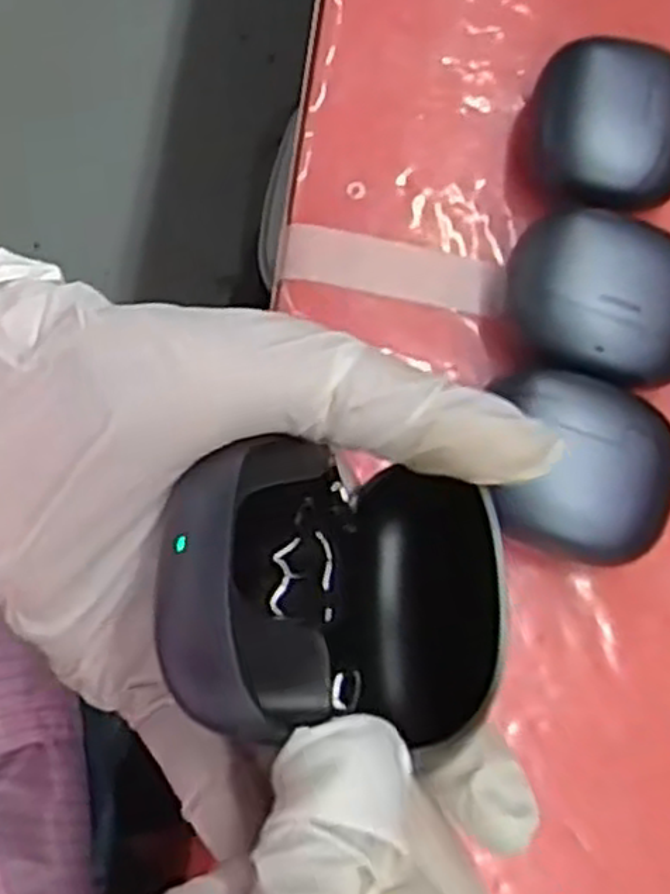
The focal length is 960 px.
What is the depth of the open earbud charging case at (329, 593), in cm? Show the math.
Endpoints: (156, 593), (504, 593)
Actual size ≈ 6.6 cm
Apparent size = 504 - 156 = 348 px
Distance from the camera = focal length · actual size / apparent size = 960 · 6.6 / 348 = 18.2 cm
